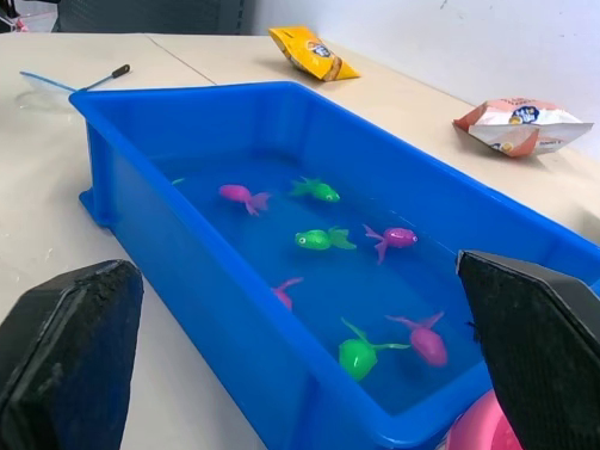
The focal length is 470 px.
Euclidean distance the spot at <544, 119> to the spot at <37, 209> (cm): 51.4
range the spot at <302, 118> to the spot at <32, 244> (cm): 22.4
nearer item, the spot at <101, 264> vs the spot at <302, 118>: spot at <101, 264>
